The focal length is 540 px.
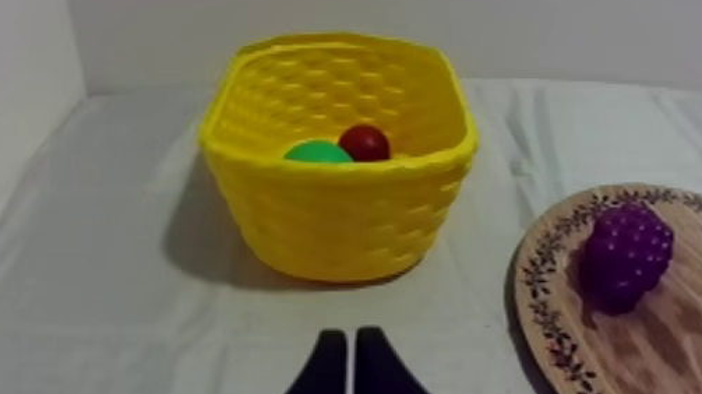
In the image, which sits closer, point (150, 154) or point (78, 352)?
point (78, 352)

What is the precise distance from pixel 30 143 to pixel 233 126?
0.291m

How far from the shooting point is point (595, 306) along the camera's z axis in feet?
1.123

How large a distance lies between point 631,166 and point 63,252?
539 mm

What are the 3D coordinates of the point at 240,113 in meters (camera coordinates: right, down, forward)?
(-0.095, -0.072, 0.459)

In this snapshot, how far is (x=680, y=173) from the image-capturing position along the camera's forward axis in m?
0.474

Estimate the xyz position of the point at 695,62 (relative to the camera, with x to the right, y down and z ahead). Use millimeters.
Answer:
(481, -194, 626)

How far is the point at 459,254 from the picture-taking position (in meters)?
0.403

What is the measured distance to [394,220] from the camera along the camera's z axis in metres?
0.337

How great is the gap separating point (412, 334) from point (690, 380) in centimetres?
19.2

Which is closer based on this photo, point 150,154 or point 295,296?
point 295,296

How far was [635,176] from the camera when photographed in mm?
474

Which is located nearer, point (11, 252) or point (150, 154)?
point (11, 252)

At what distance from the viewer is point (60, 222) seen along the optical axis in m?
0.457

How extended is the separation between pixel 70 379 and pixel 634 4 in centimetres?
72.7

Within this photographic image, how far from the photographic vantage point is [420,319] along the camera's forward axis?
355mm

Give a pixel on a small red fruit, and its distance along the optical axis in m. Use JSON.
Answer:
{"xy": [366, 141], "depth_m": 0.453}

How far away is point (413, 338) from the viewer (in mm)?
341

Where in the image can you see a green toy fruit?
(316, 155)
